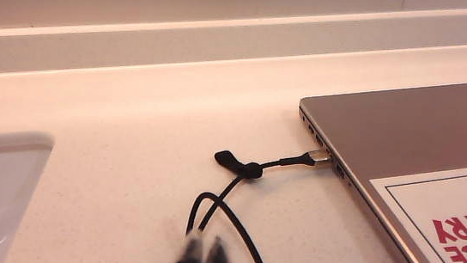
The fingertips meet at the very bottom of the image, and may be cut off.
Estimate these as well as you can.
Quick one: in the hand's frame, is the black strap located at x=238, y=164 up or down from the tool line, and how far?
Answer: 116 millimeters down
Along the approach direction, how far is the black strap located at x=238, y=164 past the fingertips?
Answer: 177 millimeters
